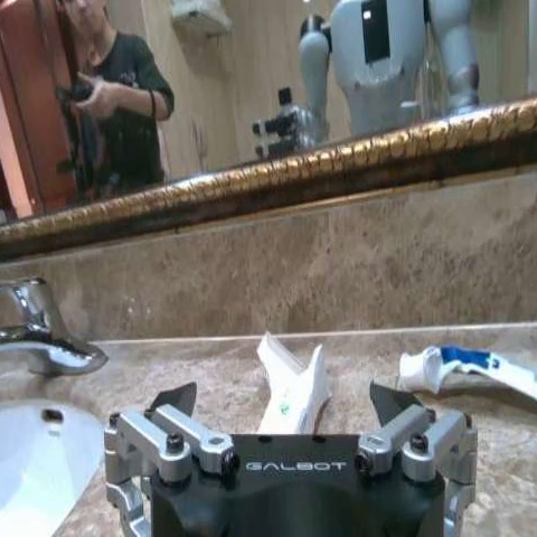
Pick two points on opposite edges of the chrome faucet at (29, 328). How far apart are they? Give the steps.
Actual size ≈ 13.1 cm
Edge pixels: (29, 278), (29, 369)
Apparent size = 369 - 278 = 91 px
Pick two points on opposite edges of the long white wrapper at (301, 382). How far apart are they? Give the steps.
Actual size ≈ 5.9 cm
Edge pixels: (268, 383), (328, 382)
Apparent size = √((328 - 268)² + (383 - 382)²) = 60 px
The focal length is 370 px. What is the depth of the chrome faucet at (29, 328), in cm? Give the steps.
Depth = focal length × actual size / apparent size = 370 × 13.1 / 91 = 53.3 cm
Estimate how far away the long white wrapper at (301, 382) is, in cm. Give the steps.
Depth = focal length × actual size / apparent size = 370 × 5.9 / 60 = 36.4 cm
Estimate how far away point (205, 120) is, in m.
2.504
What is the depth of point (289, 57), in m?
2.584
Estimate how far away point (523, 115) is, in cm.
34.7
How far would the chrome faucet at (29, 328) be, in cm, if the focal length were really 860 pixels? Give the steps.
Depth = focal length × actual size / apparent size = 860 × 13.1 / 91 = 123.8 cm
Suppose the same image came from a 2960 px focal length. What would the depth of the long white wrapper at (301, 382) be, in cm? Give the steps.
Depth = focal length × actual size / apparent size = 2960 × 5.9 / 60 = 291.1 cm
